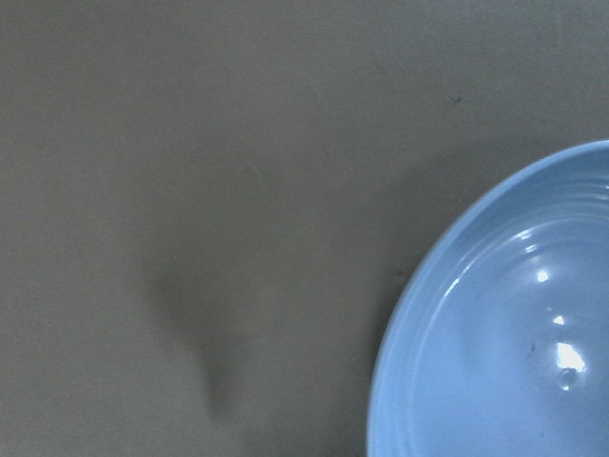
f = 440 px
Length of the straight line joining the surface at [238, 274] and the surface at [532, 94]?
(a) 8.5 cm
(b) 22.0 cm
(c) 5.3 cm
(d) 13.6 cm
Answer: (d) 13.6 cm
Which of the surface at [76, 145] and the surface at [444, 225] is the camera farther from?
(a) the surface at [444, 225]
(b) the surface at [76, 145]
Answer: (a) the surface at [444, 225]
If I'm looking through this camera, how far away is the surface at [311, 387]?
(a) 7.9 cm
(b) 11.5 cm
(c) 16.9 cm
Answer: (c) 16.9 cm
